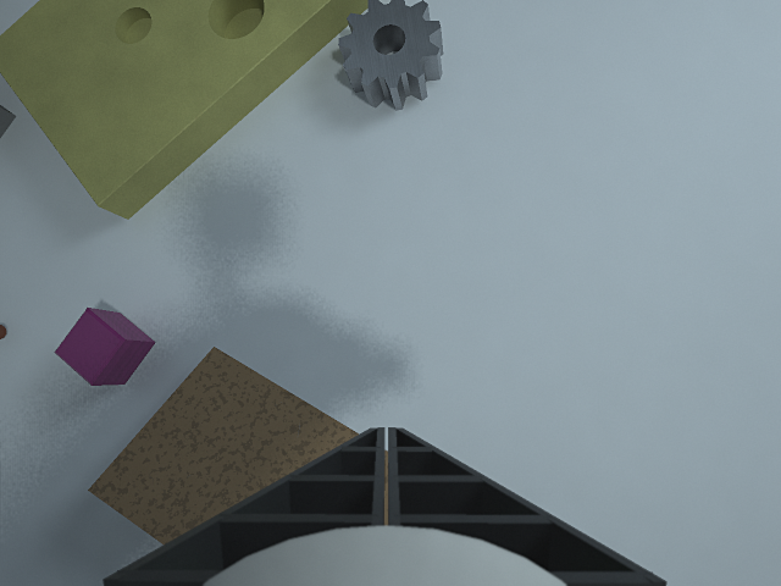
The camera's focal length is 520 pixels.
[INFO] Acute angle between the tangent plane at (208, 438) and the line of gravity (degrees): 62
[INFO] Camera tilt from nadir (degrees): 12
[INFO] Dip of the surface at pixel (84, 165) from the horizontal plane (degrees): 0
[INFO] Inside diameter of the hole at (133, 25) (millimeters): 19
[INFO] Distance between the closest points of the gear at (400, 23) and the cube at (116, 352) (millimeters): 147
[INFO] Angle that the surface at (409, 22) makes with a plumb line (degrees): 90
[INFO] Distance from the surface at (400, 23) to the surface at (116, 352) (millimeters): 185
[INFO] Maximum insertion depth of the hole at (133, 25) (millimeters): 8
